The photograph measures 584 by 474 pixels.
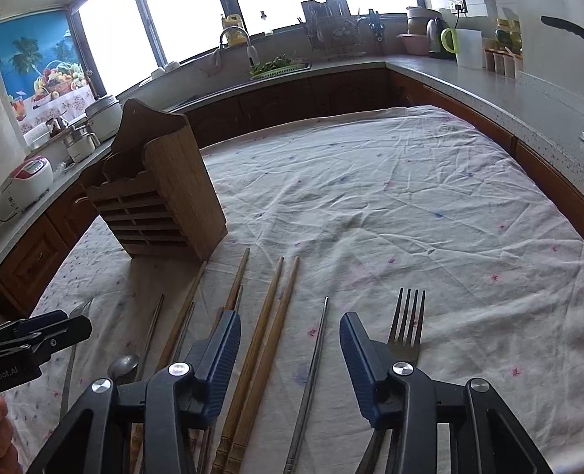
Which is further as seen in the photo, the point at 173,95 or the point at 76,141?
the point at 173,95

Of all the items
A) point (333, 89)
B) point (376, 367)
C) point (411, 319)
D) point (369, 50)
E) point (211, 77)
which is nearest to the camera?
point (376, 367)

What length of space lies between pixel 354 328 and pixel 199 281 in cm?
19.5

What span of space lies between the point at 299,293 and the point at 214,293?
81 millimetres

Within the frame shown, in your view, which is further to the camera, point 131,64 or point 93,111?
point 131,64

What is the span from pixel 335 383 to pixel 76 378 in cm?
25.9

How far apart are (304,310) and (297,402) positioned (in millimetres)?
73

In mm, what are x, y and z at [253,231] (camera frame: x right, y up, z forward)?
(-42, 6, 299)

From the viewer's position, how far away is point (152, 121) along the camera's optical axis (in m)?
0.243

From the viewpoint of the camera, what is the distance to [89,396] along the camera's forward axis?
54mm

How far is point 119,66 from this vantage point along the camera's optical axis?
1.612m

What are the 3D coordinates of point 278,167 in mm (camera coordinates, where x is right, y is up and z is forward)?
(-21, 107, 410)

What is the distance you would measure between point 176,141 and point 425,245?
9.66 inches

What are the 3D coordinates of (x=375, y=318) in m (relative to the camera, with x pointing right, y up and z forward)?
(0.061, -0.058, 0.184)

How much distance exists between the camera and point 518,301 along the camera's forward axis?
151 mm

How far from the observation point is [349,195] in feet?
1.010

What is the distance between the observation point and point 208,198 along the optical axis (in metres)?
0.278

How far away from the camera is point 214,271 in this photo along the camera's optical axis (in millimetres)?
263

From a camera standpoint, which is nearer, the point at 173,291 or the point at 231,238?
the point at 173,291

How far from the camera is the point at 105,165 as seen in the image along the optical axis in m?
0.222

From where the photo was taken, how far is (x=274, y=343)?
18.7 centimetres

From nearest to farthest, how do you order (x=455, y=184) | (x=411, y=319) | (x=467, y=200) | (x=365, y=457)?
(x=365, y=457), (x=411, y=319), (x=467, y=200), (x=455, y=184)

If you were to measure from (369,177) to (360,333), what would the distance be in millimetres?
264
